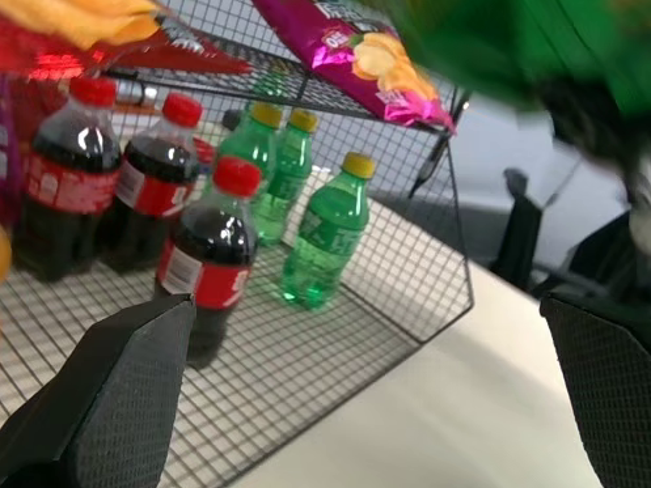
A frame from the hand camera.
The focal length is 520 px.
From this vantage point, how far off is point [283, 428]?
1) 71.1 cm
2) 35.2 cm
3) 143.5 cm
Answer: 2
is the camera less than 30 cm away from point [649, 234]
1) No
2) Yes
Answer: 1
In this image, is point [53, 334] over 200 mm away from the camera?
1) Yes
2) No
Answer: 1
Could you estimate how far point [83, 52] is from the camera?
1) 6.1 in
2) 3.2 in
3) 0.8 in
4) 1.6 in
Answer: 1
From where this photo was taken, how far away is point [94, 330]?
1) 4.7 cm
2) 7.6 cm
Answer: 2
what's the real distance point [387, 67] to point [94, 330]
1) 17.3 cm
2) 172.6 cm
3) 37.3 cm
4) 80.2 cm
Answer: 3
